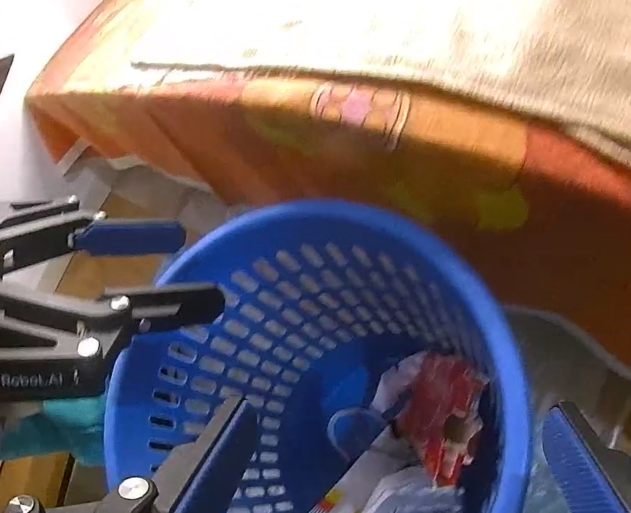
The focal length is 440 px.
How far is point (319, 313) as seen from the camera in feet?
1.158

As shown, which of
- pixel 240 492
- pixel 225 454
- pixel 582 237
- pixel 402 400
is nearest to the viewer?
pixel 225 454

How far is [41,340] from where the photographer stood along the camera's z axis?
121mm

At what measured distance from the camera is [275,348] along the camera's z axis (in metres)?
0.364

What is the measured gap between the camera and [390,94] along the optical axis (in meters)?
0.186

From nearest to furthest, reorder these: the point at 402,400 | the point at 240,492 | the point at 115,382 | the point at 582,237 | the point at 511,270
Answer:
the point at 582,237 → the point at 511,270 → the point at 115,382 → the point at 240,492 → the point at 402,400

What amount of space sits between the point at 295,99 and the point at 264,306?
0.163 m

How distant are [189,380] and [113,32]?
0.463 meters

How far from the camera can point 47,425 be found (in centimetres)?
38.8

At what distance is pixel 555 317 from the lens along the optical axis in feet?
0.842

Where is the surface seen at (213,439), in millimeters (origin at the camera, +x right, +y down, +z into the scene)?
(-24, 40, 91)

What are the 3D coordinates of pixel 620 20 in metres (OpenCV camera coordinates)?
(0.133, -0.114, 0.141)

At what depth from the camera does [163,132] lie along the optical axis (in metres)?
0.366

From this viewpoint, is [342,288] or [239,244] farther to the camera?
[342,288]

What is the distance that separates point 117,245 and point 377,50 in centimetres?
16.3

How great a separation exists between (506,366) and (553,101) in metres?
0.109

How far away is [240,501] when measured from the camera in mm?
309

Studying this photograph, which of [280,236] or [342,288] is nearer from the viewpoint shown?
[280,236]

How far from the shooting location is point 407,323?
34.9 centimetres

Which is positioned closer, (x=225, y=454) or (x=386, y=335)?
(x=225, y=454)

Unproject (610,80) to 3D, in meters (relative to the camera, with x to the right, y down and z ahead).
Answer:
(0.115, -0.075, 0.135)

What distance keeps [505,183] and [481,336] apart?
0.068 m

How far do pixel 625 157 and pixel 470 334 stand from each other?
119mm
